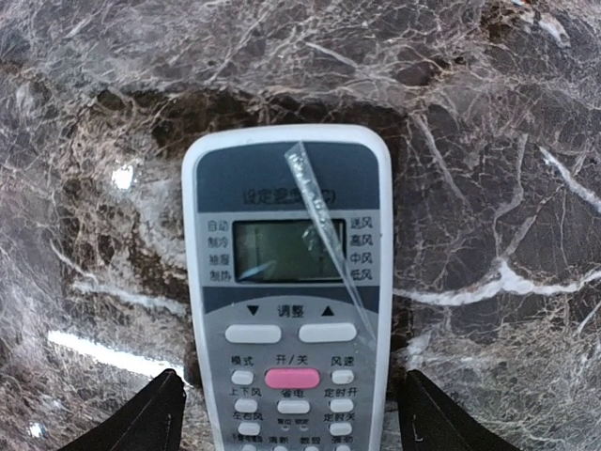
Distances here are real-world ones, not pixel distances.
Q: Any idea how far pixel 402,23 is from pixel 311,381? No need to be exact.
A: They're about 112 mm apart.
Q: Checking: how far is pixel 436,103 from my camera right now? No need to be exact.
A: About 88 mm from the camera.
Q: Based on this photo, what's the distance between pixel 517,427 and pixel 298,221? No need to be exact.
A: It comes to 130 mm.
Q: Give me the range from the camera to pixel 121,102. No need to be exact.
A: Approximately 93 mm.
Q: Based on this photo, what's the distance between pixel 121,102 and pixel 189,172? No need to be exact.
A: 45 mm or so.
Q: Range to pixel 189,172? No need to be exact.
A: About 78 mm.
Q: Guess how far pixel 298,221 is from the lens. No need to be exact.
A: About 77 mm.
